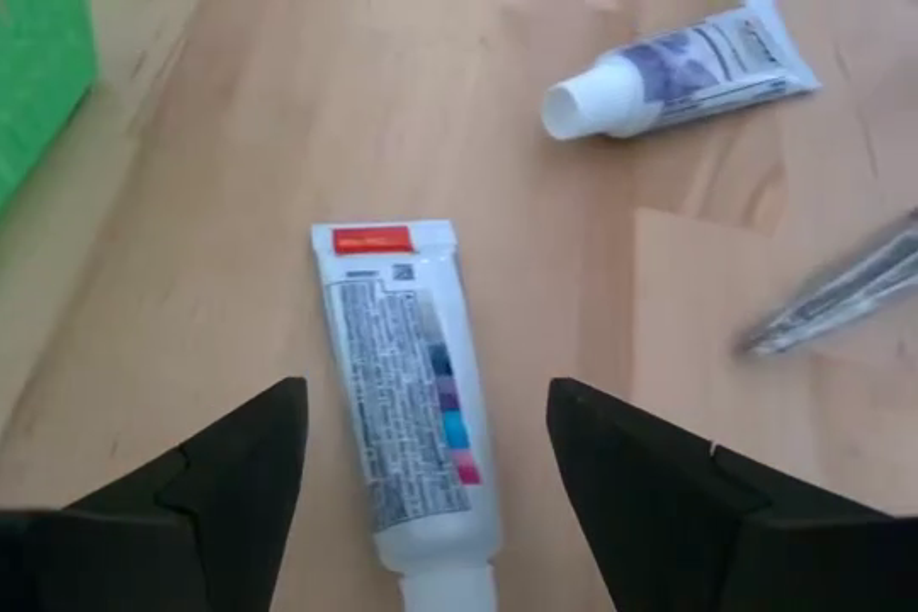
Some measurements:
### Discarding the one that sits lower in the picture, which of the purple-marked tube at [680, 77] or the white toothpaste tube at [403, 408] is kept?
The purple-marked tube

### Which way should the gripper move sideways to back away from the purple-marked tube at [680, 77], left or right, from the camera's view?
Left

### Suppose the purple-marked tube at [680, 77] stays put and the white toothpaste tube at [403, 408] gets nudged away from it. Seen from the camera, does the white toothpaste tube at [403, 408] slide right or left?
Left

